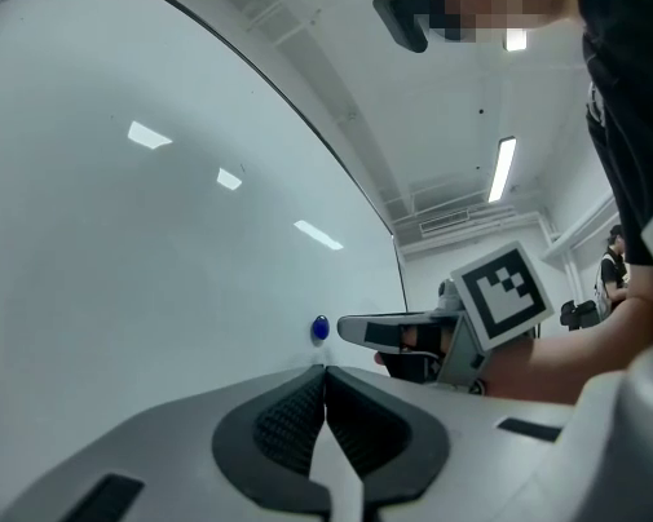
Prompt: Looking at this photo, what's the depth of the magnet at 320,328? Measure in m.
Response: 0.224

Prompt: Looking at this photo, what's the depth of the surface at 153,251? Measure in m.
Response: 0.105

Prompt: Looking at this photo, what's the depth of the surface at 388,302? Measure in m.
Response: 0.564

Prompt: Looking at this photo, what's the depth of the surface at 471,219? Measure in m.
Response: 3.252

Prompt: Looking at this photo, what's the depth of the surface at 226,398? Measure in m.
Response: 0.062

Prompt: Looking at this photo, what's the depth of the surface at 296,274? Measure in m.
Response: 0.231

